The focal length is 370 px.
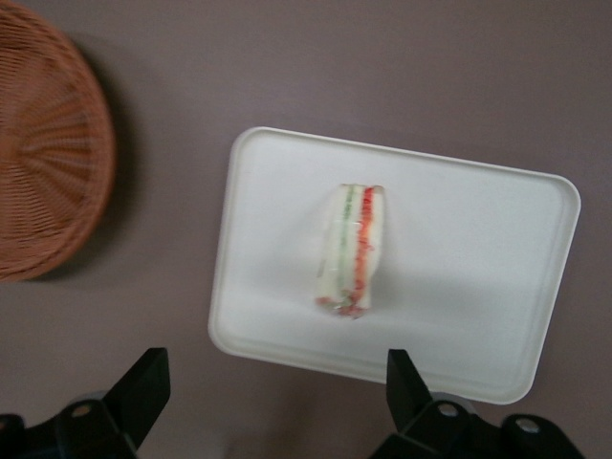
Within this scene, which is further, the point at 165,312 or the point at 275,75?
the point at 165,312

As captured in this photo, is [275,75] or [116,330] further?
[116,330]

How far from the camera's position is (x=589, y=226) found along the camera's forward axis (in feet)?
1.285

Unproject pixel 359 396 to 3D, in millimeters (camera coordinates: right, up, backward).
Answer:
(60, -192, -439)

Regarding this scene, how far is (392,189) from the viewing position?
1.324ft

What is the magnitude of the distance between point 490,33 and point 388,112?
126mm

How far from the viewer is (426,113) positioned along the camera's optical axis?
391 millimetres

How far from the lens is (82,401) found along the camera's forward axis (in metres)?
0.107

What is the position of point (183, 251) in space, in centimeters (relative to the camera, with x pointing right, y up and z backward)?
(-14.6, -1.9, -43.2)

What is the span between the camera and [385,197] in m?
0.405

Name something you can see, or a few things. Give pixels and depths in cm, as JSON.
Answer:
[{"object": "sandwich", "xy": [351, 251], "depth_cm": 39.2}]

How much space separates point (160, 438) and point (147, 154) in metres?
0.353

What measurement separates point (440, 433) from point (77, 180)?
451mm

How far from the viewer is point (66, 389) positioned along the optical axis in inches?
18.46

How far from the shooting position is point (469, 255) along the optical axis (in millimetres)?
406

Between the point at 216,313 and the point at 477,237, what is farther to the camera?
the point at 216,313

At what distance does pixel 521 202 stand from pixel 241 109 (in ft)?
1.044

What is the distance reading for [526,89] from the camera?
37.9 centimetres
